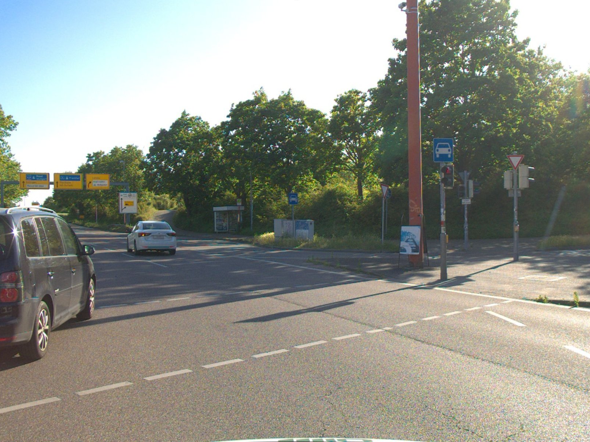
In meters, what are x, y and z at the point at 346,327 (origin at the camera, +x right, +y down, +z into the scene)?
(0.72, 1.43, 8.41)

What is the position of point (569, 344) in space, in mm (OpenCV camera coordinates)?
(3294, 1416, 7155)

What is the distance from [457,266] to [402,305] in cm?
819

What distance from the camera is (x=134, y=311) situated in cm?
996

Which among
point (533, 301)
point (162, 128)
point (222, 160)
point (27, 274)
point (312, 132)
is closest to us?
point (27, 274)

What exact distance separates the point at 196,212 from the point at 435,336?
2317 inches

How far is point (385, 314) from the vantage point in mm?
9408

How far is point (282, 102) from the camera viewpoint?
46701 mm

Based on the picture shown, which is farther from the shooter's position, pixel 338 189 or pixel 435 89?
pixel 338 189

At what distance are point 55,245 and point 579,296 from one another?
891 centimetres

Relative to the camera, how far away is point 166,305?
1052 centimetres

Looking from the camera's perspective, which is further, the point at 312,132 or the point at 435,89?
the point at 312,132

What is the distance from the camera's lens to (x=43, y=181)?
248 feet

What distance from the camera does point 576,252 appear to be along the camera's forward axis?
72.2 ft

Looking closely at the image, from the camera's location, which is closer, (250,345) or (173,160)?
(250,345)

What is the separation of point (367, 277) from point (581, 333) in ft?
27.3

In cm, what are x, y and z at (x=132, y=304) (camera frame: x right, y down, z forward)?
(-290, 143, 1064)

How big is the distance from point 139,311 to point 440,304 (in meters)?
5.23

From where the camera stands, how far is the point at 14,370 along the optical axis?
5722 mm

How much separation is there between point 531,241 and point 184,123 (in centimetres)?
4424

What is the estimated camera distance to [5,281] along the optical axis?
546 centimetres

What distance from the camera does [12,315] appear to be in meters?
5.57

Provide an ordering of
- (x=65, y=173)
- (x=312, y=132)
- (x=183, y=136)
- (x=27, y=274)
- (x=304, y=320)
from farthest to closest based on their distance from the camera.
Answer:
(x=65, y=173)
(x=183, y=136)
(x=312, y=132)
(x=304, y=320)
(x=27, y=274)
